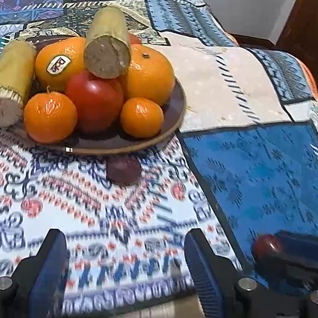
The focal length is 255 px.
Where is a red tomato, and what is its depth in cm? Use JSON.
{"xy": [94, 101], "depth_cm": 17.7}
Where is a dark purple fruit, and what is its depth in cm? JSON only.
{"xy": [124, 169], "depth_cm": 17.8}
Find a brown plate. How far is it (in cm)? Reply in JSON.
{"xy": [169, 126], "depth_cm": 21.4}
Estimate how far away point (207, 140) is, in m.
0.232
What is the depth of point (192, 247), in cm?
10.2
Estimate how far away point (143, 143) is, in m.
0.194
